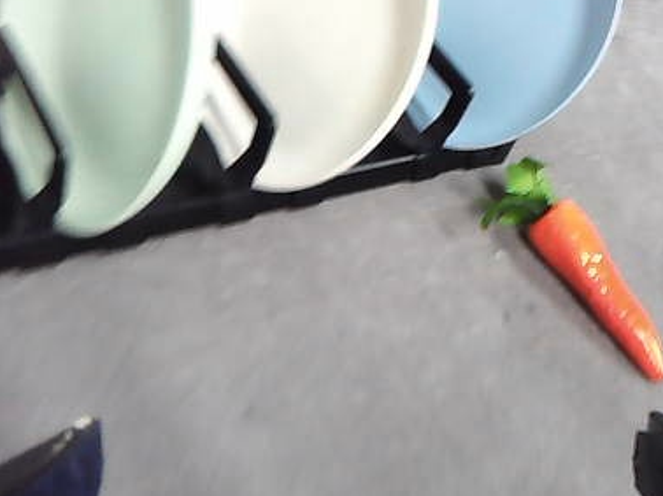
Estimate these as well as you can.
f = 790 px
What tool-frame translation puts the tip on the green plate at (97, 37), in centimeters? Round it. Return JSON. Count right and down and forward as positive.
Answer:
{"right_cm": -16, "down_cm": -4, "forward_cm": 35}
